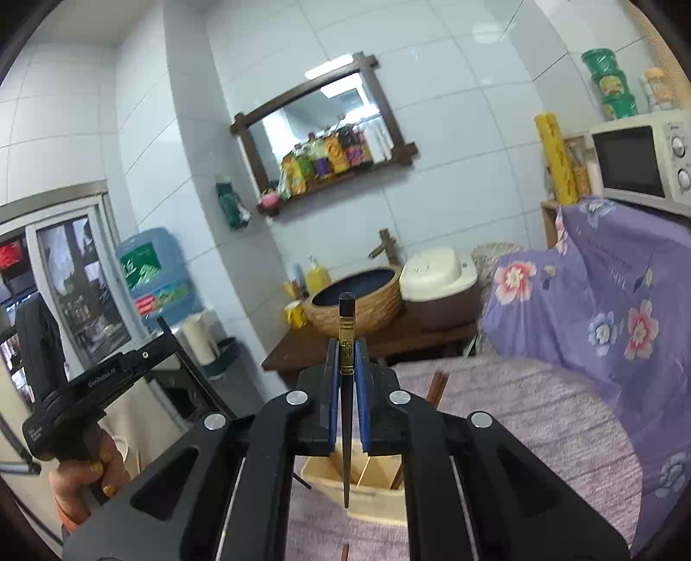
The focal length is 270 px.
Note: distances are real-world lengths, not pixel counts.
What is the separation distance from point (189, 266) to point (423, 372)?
38.02 inches

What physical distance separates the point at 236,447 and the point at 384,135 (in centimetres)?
114.2

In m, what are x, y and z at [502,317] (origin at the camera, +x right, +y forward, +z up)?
(0.446, 0.657, -0.110)

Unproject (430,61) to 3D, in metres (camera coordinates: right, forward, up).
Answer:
(0.373, 0.831, 0.958)

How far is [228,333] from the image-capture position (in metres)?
1.04

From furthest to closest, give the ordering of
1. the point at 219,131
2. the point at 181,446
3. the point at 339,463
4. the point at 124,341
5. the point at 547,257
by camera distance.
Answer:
the point at 219,131 → the point at 124,341 → the point at 547,257 → the point at 339,463 → the point at 181,446

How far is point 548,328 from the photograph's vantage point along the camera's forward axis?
57.8 centimetres

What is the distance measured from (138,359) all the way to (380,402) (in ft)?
0.64

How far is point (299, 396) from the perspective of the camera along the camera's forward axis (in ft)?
0.27

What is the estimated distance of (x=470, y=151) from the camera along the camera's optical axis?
944mm

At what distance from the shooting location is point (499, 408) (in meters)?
0.39

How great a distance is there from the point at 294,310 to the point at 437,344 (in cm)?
67.1

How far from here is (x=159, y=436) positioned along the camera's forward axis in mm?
796

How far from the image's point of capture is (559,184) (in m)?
0.72

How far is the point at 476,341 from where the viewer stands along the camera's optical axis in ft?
2.36

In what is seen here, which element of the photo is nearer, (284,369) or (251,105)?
(284,369)

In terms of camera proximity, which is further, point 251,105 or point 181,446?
point 251,105

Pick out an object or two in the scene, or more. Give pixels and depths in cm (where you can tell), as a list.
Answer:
- purple woven cloth [540, 423]: 30.9 cm
- gold band [347, 345]
